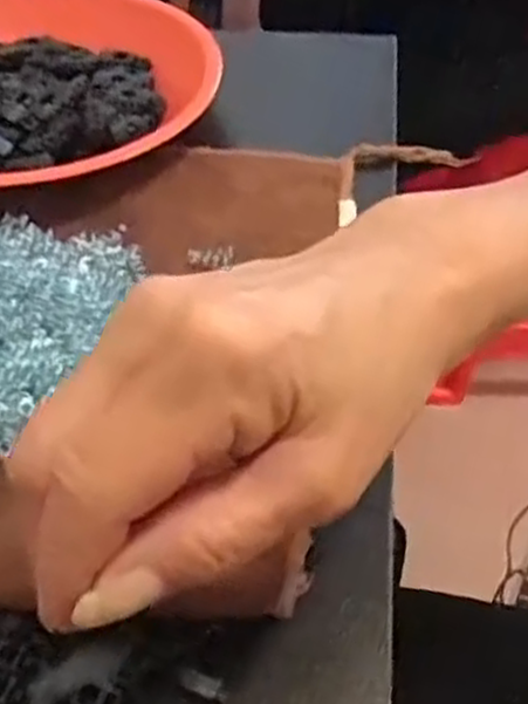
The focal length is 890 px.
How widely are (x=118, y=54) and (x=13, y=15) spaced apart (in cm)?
6.6

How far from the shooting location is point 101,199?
41.2cm

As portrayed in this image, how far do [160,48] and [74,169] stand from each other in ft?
0.424

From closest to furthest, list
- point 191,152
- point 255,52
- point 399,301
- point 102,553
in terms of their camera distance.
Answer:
point 102,553 < point 399,301 < point 191,152 < point 255,52

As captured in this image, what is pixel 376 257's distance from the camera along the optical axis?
0.234 metres

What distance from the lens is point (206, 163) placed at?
1.429ft

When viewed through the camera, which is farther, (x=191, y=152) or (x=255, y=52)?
(x=255, y=52)

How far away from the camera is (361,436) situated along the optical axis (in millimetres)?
212

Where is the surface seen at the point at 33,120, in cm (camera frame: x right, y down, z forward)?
(-10.6, -10.7, 41.4)

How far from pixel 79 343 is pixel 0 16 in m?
0.258

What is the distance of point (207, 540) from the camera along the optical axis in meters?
0.207

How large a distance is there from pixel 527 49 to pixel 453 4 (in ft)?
0.314

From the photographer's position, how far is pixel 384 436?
0.216 meters

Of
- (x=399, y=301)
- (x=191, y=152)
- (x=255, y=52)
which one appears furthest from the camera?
(x=255, y=52)

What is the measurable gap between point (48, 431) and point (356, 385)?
0.073 metres

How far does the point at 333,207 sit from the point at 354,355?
0.208m

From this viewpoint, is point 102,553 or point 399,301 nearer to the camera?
point 102,553

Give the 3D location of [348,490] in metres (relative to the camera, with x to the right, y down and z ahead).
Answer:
(0.020, 0.033, 0.210)

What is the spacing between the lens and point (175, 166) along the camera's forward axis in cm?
43.4

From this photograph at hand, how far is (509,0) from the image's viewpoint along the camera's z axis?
848 mm

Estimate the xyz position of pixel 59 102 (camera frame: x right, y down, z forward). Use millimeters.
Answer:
(-95, -116, 416)

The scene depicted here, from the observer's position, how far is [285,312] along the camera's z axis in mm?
208
